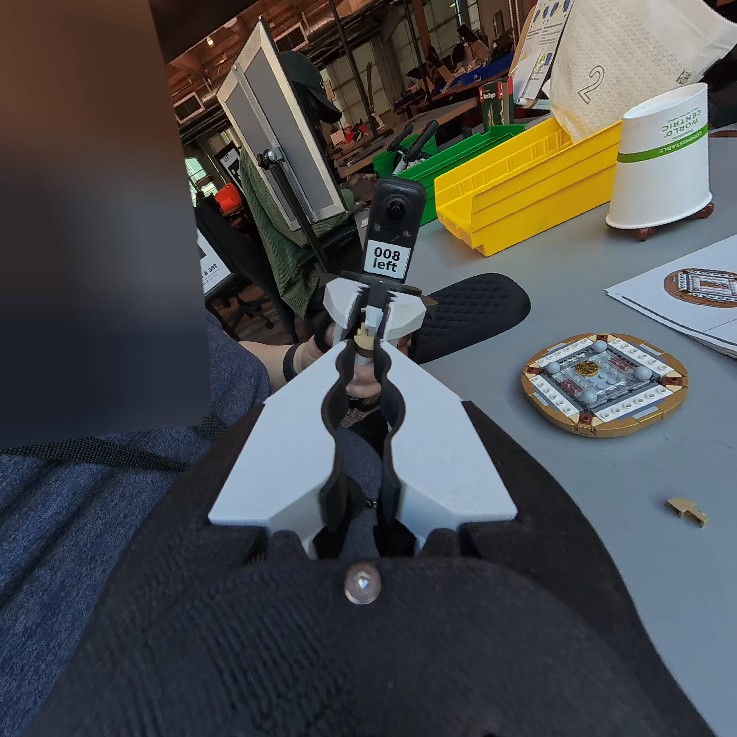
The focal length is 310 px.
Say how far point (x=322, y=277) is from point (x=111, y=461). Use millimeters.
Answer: 169 millimeters or so.
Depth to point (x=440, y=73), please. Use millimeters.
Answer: Looks like 4664 millimeters.
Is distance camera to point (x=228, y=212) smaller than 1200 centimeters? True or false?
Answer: True
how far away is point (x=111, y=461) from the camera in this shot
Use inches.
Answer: 6.5 inches, roughly.
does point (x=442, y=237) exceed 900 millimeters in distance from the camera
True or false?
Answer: False
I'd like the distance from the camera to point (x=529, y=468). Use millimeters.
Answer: The depth is 74 millimeters.
